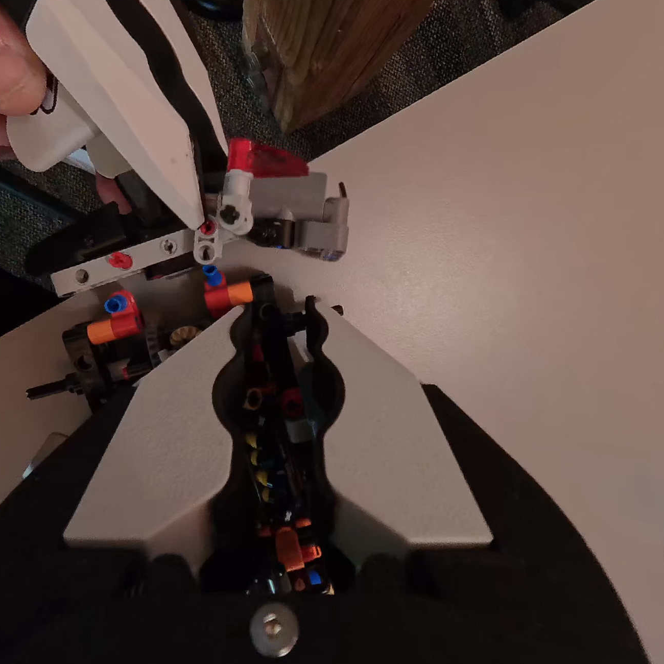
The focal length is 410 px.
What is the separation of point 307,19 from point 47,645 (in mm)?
606

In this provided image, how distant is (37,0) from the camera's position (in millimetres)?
96

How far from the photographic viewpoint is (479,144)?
171 mm

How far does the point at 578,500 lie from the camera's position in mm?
221

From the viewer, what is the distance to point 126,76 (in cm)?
10.7

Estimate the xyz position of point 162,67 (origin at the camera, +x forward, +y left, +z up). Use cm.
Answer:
(13.9, 6.0, 9.2)

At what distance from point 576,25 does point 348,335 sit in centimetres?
15.3

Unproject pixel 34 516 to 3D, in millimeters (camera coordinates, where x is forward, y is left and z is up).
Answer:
(59, 47, -30)

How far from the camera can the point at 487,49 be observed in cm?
92.4

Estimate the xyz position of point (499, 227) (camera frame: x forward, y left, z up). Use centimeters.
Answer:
(18.1, -6.7, 4.2)

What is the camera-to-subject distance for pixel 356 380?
9.7cm

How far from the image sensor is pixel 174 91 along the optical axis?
0.14 meters

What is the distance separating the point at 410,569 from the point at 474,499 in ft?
0.05

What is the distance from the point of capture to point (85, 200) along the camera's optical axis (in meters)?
0.78

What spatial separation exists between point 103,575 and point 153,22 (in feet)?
0.54

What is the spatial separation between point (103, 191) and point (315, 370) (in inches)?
5.00

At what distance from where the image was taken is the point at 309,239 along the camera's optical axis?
0.420 ft
